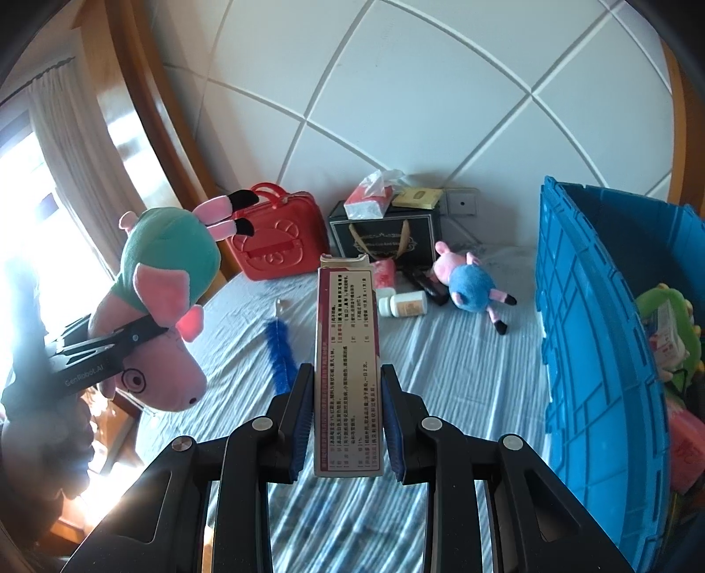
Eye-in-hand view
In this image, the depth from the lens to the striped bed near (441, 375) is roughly 483 mm.
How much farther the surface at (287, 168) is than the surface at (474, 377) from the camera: 324 mm.
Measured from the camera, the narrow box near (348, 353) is 117 mm away.
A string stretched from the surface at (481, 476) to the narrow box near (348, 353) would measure 74 mm.
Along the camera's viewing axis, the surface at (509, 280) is 591 mm out.
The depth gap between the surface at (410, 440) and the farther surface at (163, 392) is 105 mm.
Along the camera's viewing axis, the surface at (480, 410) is 407 mm out.
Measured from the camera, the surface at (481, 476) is 60 mm away.
